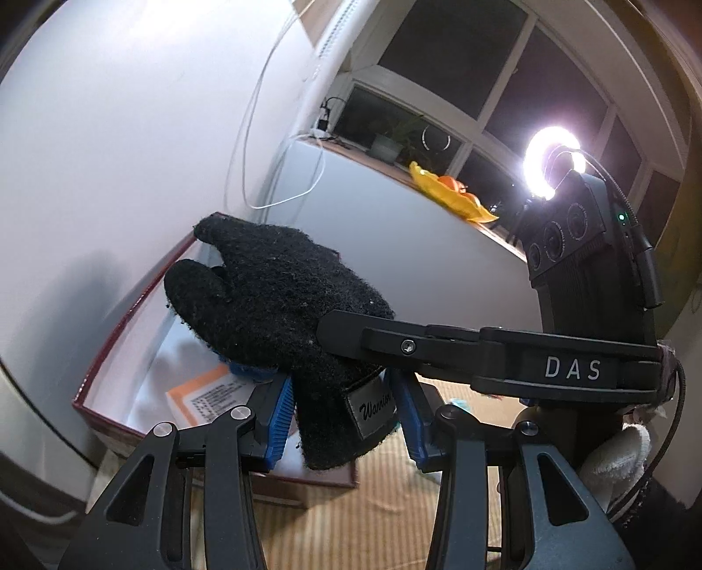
**Question:** Determine whether pixel (461, 115) is located at a distance greater than 220 cm from the camera.
**Answer:** no

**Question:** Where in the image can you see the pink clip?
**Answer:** pink clip not found

**Question:** Looking at this photo, what's the depth of the printed paper, in cm?
**Answer:** 18.7 cm

**Question:** Say how far pixel (502, 204) is from the black glove at pixel (272, 298). Use cm.
**Answer:** 161.2 cm

**Question:** In terms of distance to the camera, which is greater: the dark red box at pixel (132, 311) or pixel (281, 390)?
**Answer:** the dark red box at pixel (132, 311)

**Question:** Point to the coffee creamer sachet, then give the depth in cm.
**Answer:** not found

